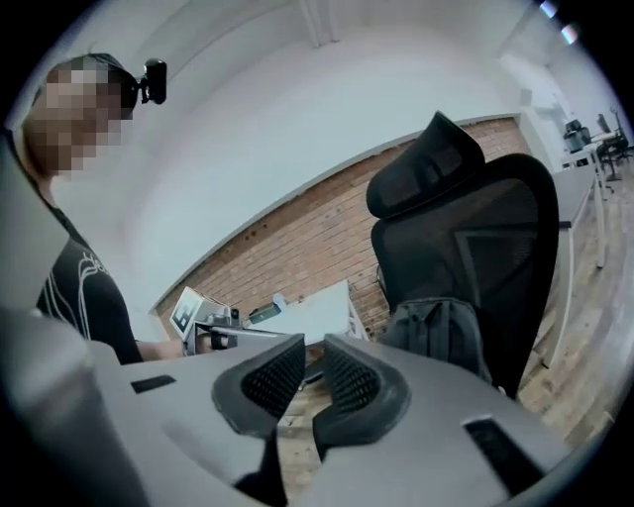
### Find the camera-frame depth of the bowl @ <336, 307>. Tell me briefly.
I can't tell, because I don't see any bowl.

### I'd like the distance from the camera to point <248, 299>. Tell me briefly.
It's 117.4 cm away.

